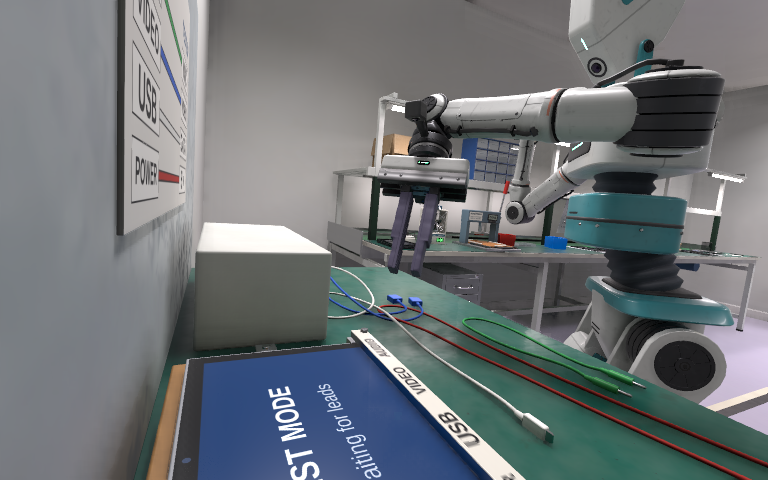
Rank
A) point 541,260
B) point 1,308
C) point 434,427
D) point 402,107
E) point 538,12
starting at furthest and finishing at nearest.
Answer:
1. point 538,12
2. point 541,260
3. point 402,107
4. point 434,427
5. point 1,308

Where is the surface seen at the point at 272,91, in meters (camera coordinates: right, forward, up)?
(-0.761, 2.458, 1.013)

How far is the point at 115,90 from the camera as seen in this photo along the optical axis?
0.536ft

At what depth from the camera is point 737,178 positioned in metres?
3.578

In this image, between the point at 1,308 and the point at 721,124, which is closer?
the point at 1,308

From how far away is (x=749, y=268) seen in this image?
3.554m

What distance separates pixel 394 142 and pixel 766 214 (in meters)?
4.729

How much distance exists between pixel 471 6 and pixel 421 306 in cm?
320.8

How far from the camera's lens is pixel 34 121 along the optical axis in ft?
0.300

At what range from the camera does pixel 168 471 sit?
7.29 inches

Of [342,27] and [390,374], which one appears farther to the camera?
[342,27]

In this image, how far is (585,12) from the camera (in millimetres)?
777

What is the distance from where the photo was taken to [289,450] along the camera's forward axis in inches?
7.62

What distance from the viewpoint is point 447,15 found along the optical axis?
294.2cm

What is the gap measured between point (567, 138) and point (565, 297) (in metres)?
3.781

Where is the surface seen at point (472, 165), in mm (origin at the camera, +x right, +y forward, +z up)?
(605, 2464, 509)

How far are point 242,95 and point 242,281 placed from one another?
2.329m

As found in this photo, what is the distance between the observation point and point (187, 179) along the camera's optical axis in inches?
24.57

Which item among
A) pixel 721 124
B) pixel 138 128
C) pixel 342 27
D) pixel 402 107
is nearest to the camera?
pixel 138 128

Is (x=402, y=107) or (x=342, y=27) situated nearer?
(x=402, y=107)

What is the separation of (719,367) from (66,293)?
94.8cm

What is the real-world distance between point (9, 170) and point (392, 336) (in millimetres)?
475

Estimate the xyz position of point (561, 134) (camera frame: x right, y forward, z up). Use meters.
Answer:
(0.210, 0.427, 0.125)
